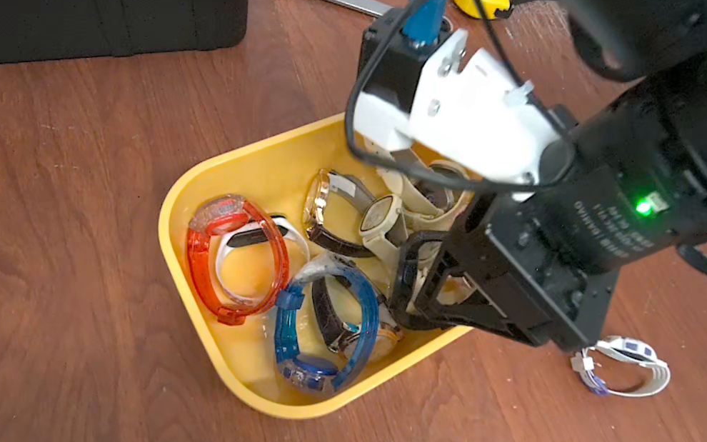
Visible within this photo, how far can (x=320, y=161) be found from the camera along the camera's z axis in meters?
0.356

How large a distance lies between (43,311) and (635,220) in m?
0.331

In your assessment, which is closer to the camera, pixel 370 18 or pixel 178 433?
pixel 178 433

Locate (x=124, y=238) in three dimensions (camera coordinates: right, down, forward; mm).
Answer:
(-160, 12, 335)

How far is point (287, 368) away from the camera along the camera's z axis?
298mm

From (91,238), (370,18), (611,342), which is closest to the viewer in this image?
(91,238)

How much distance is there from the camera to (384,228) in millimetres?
330

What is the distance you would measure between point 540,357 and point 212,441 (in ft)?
0.775

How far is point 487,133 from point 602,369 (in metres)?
0.240

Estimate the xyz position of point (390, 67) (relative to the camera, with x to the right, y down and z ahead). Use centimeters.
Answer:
(1.7, -6.4, 22.3)

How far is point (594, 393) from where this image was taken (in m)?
0.343

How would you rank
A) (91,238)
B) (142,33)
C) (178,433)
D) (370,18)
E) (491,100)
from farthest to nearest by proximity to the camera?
(370,18), (142,33), (91,238), (178,433), (491,100)

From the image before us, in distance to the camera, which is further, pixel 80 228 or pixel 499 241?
pixel 80 228

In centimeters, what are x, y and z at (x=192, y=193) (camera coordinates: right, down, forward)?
(-10.0, -1.4, 30.0)

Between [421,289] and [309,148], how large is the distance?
12.4cm

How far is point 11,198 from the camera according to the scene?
335mm

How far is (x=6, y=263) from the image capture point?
31.3 cm

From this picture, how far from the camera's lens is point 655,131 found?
0.565ft

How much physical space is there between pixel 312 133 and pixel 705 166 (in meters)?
0.224

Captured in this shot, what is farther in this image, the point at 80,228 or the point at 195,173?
the point at 80,228

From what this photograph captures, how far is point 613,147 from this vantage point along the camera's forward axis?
18.4 centimetres

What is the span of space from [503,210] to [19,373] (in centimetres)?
28.9

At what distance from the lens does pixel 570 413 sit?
1.092ft
